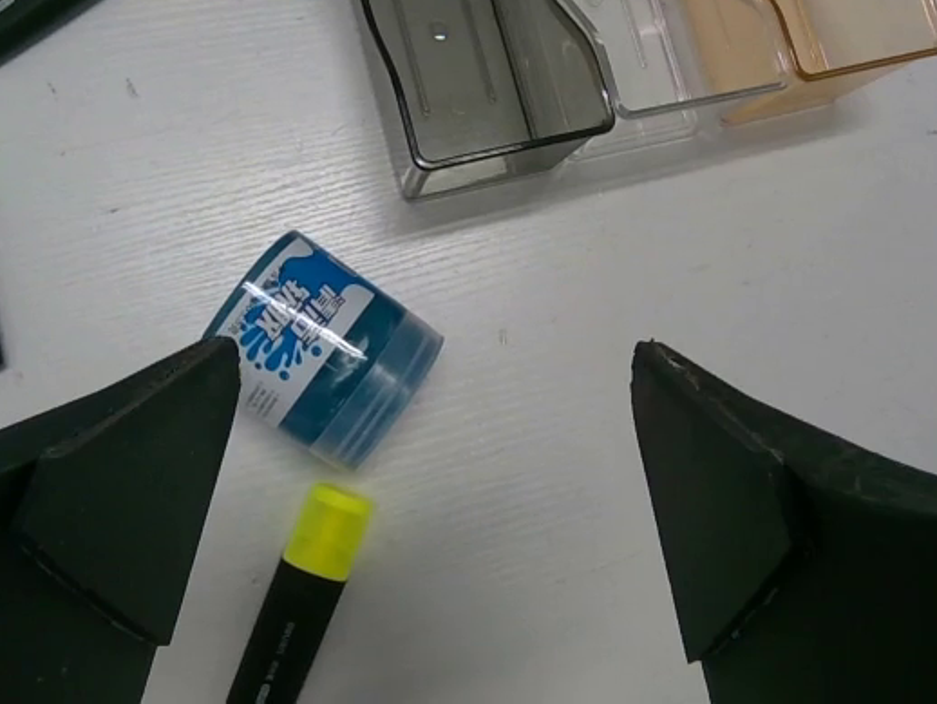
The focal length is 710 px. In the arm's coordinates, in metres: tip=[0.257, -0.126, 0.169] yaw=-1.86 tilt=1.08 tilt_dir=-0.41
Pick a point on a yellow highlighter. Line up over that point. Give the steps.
Yellow highlighter: pixel (312, 576)
Where the gripper would land: (379, 374)
Error right in the image ≈ -0.019 m
Error up in the image ≈ -0.076 m
Image right, in the arm's axes = (cos(yaw), sin(yaw)) = (cos(-1.86), sin(-1.86)) = (-0.285, -0.958)
Image up, in the arm's axes = (-sin(yaw), cos(yaw)) = (0.958, -0.285)
Move = error right × image right + error up × image up = -0.019 × (-0.285, -0.958) + (-0.076) × (0.958, -0.285) = (-0.067, 0.040) m
New position = tip + move = (0.257, -0.126) + (-0.067, 0.040) = (0.190, -0.086) m
Distance to move = √((-0.067)² + 0.040²) = 0.078 m
Lined up to begin with (within 0.02 m)? 0.078 ≥ 0.02, so no
